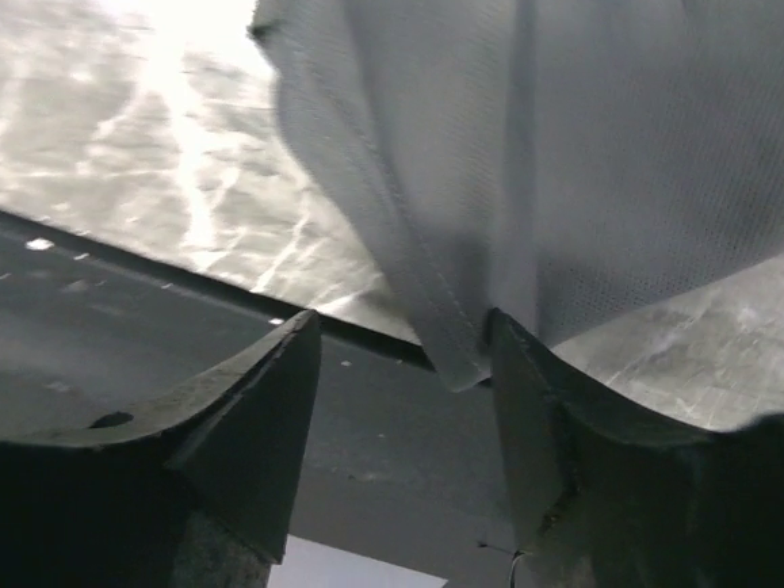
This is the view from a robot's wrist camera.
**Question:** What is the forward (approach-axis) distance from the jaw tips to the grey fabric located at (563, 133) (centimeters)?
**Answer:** I'd say 2.3 cm.

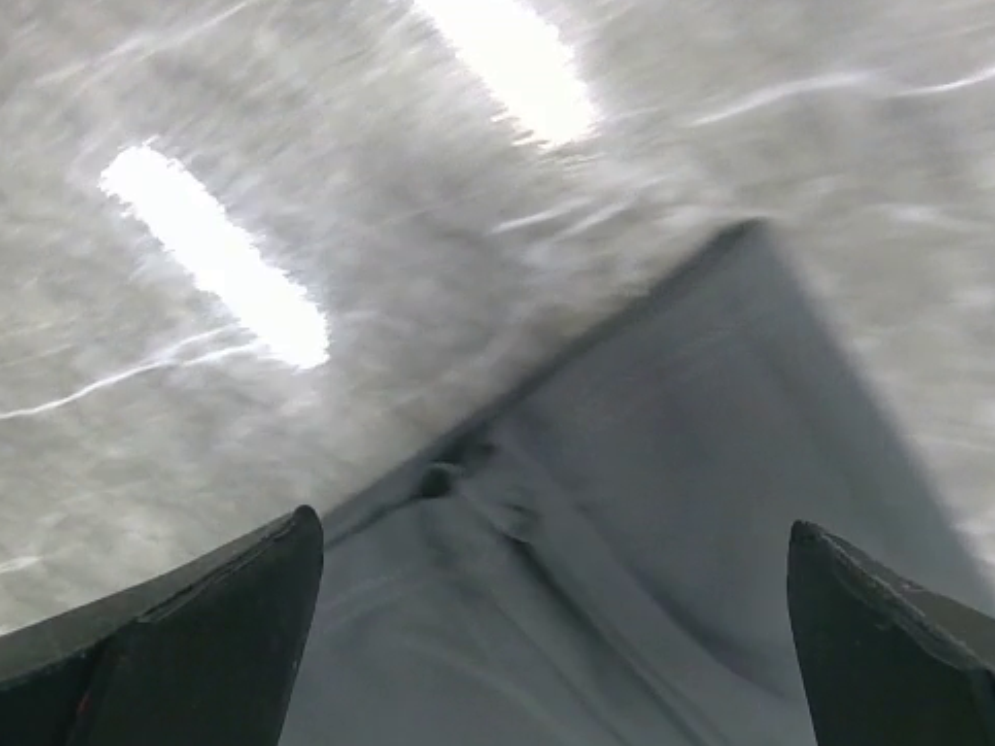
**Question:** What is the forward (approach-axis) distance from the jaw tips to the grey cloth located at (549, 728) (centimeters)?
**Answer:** I'd say 0.8 cm.

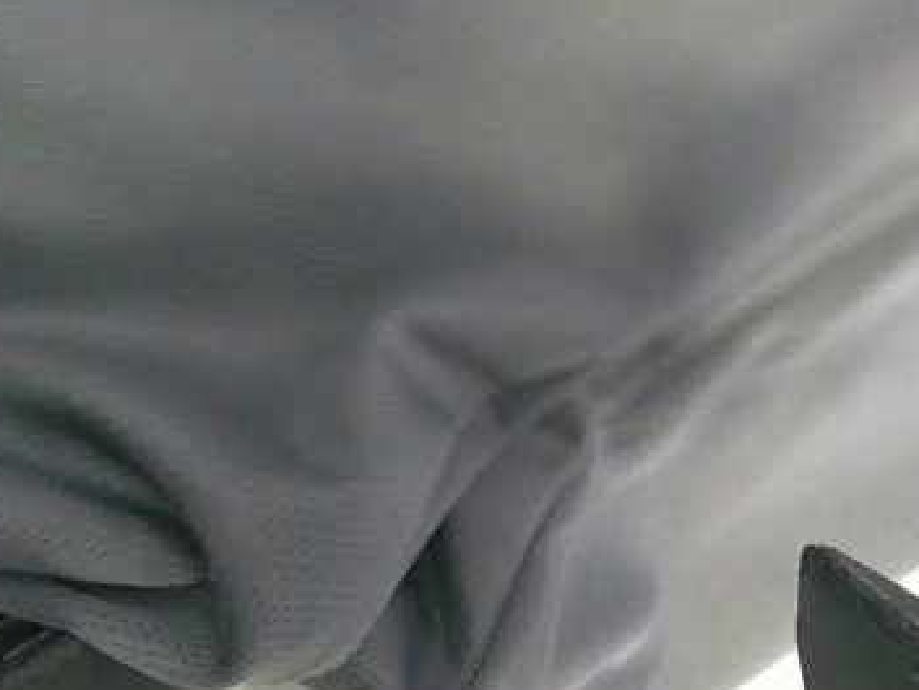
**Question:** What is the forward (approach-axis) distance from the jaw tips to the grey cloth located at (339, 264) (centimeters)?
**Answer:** I'd say 1.4 cm.

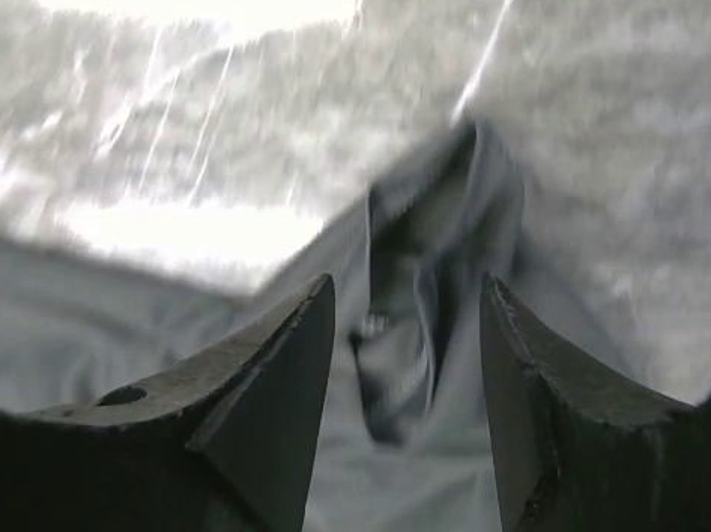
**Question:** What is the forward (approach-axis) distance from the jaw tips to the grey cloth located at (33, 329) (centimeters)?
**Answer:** I'd say 3.4 cm.

